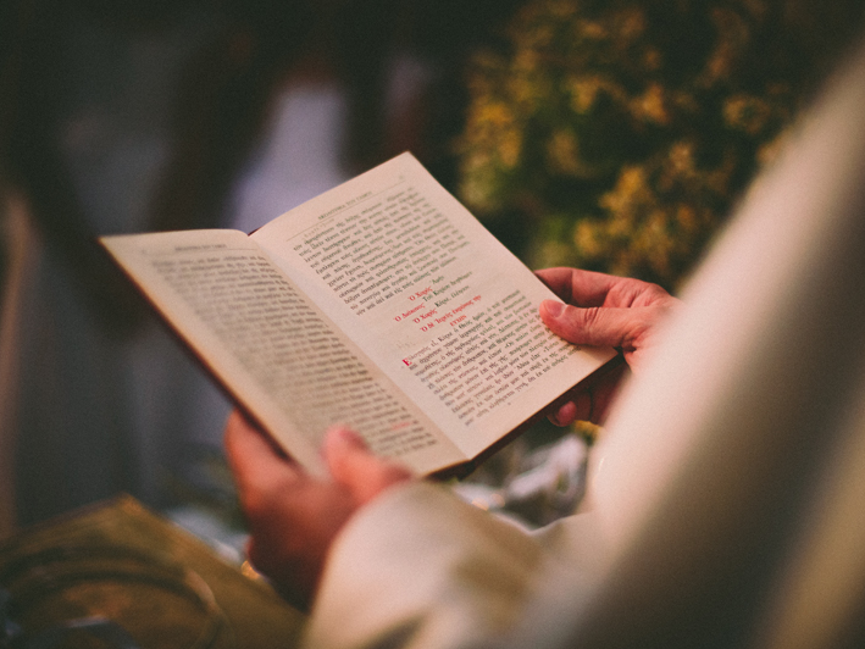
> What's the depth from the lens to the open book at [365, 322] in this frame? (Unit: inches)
14.4
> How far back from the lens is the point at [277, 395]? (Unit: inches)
11.9
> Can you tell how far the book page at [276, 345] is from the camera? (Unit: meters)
0.321
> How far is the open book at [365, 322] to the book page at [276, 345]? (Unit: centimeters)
5.9
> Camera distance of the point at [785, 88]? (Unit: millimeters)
507
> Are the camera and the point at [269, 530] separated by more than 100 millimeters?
yes
